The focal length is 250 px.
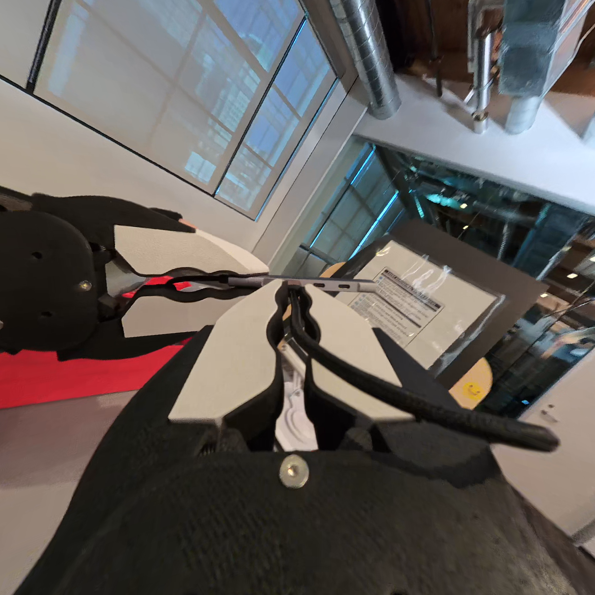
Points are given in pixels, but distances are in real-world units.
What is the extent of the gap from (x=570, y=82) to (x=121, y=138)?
12.724ft

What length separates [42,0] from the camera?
1.601 meters

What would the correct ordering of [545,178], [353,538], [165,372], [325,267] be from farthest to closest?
[325,267], [545,178], [165,372], [353,538]

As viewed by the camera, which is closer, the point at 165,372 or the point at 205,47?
the point at 165,372

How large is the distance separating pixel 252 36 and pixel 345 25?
0.877 m

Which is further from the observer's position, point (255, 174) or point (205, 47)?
point (255, 174)

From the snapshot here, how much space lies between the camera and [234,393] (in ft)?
0.230

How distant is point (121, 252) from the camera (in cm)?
13.7

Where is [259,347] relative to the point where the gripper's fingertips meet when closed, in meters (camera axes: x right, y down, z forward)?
(-0.012, 0.024, -0.059)

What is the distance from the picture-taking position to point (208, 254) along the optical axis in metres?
0.154

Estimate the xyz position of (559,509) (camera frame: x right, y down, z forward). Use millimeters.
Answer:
(2815, 2272, 2682)

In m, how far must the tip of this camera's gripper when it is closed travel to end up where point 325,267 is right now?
4.333

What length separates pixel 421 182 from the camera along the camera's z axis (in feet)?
13.215

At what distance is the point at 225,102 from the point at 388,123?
188.2cm

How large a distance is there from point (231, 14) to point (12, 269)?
128.76 inches

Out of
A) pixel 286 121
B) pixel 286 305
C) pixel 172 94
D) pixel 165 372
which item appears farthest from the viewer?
pixel 286 121

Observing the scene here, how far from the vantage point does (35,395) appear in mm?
288

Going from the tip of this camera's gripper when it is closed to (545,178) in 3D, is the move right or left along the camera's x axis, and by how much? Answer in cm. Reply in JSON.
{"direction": "right", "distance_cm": 207.8}

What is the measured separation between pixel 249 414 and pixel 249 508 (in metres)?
0.024

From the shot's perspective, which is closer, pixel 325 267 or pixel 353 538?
pixel 353 538

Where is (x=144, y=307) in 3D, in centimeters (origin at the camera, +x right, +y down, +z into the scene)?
(-9.1, 0.6, 14.7)

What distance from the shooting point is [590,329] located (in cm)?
304.8

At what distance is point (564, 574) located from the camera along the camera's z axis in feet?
6.531

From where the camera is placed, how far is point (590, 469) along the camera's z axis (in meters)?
2.601

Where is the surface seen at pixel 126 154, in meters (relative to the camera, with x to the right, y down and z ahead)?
(-1.540, -1.284, 2.246)

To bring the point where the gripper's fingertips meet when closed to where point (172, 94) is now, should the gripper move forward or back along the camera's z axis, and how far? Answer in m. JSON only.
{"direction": "forward", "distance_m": 2.120}

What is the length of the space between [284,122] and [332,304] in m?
3.661
